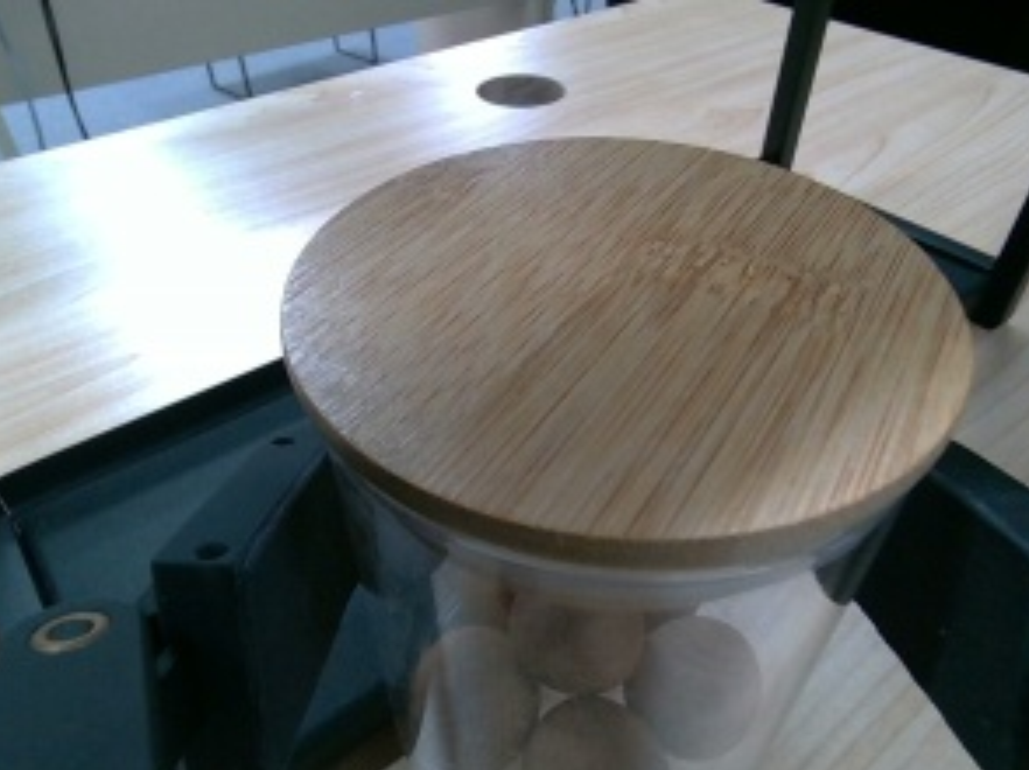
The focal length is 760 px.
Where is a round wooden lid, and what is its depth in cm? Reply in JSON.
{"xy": [628, 344], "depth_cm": 6.6}
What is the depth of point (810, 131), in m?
0.379
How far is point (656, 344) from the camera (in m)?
0.066
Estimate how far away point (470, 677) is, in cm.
7.1
